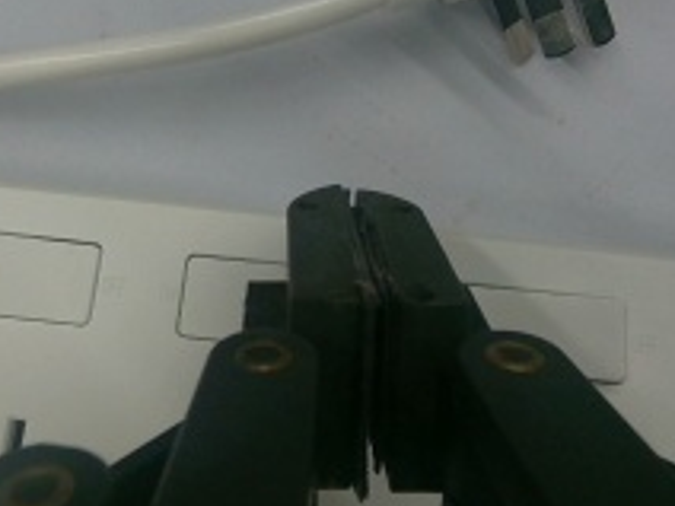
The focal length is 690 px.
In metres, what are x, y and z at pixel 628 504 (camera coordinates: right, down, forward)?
(0.022, 0.019, 0.055)

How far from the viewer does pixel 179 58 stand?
0.129 metres

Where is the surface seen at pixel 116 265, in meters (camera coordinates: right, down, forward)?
(-0.037, 0.002, 0.113)

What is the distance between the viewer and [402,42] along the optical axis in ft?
0.494

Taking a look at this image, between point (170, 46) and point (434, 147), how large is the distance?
0.058 meters

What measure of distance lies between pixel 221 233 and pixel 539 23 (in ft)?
0.249

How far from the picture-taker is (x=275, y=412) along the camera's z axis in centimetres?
6.4

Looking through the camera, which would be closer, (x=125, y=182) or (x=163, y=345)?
(x=163, y=345)

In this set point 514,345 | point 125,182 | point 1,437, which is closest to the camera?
point 514,345

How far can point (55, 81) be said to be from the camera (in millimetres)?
130

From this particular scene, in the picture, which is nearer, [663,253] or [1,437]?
[1,437]

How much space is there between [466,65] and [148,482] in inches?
4.55

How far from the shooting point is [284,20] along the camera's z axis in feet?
0.420

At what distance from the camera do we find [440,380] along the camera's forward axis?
0.252 ft

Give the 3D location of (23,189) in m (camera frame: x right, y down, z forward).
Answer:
(-0.054, -0.011, 0.114)

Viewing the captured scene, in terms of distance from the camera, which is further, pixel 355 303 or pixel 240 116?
pixel 240 116

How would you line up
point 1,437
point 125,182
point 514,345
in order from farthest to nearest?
point 125,182 > point 1,437 > point 514,345

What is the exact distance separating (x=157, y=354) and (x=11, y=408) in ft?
0.080

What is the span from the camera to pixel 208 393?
0.066 meters

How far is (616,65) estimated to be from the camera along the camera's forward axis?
15.4 cm

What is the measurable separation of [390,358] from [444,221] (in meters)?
0.071

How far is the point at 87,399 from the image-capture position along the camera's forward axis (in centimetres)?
10.9
